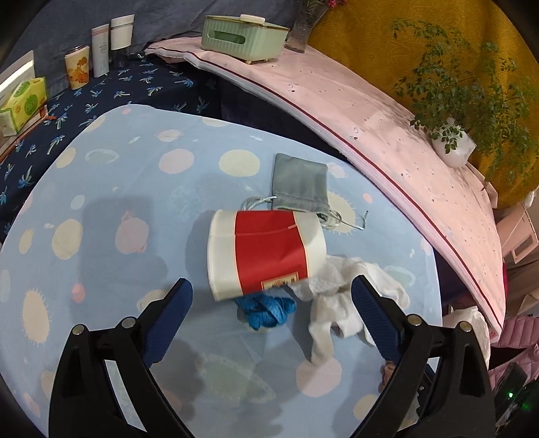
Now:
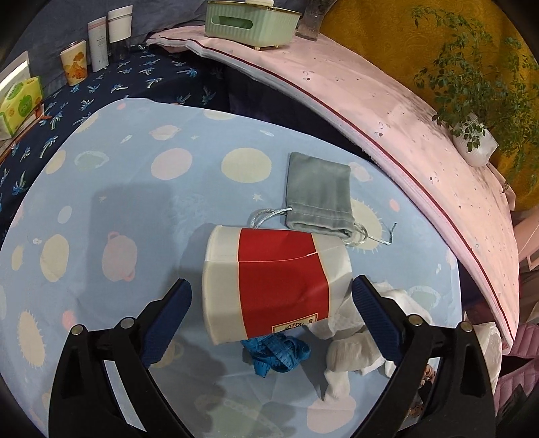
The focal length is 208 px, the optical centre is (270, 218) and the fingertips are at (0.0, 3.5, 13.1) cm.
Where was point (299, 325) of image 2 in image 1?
[284, 284]
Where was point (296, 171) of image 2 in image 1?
[281, 168]
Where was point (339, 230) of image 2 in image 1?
[316, 214]
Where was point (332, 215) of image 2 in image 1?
[310, 202]
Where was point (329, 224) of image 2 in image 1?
[308, 209]
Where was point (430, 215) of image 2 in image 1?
[403, 207]
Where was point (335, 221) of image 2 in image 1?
[312, 207]
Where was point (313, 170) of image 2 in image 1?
[295, 168]
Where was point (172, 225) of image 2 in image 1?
[178, 208]
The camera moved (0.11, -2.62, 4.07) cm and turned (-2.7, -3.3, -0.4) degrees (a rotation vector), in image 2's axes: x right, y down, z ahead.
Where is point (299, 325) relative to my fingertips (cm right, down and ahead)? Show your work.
Match in image 1: (284, 284)
Lens distortion: too large to triangulate
Estimated depth ≈ 10.4 cm
Right of the camera ≈ 1.6 cm
Down from the camera ≈ 6.0 cm
From the fingertips = (right, down, depth) - fingertips = (1.6, 6.0, 10.4) - (0.0, 3.5, 13.1) = (1.6, 2.5, -2.7) cm
Between the fingers? maybe
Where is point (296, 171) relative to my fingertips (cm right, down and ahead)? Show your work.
Match in image 1: (281, 168)
Lens distortion: small
With the camera's turn undone = (281, 168) rotated by (2.7, 3.3, 0.4) degrees = (294, 157)
Parallax in y = 157 - 171 = -14 px
Pixels from centre = 157 - 218 = -61 px
Depth = (focal length · move down - pixels from centre · move ahead) / parallax = (208 · (-2.62) - (-61) · 4.07) / (-14) = (-544.96 - (-248.27)) / (-14) = -296.69 / (-14) = 21.2 cm
Right of the camera ≈ 2.8 cm
Down from the camera ≈ -5.0 cm
From the fingertips = (right, down, depth) - fingertips = (2.8, -5.0, 21.2) - (0.0, 3.5, 13.1) = (2.8, -8.5, 8.1) cm
Between the fingers? no
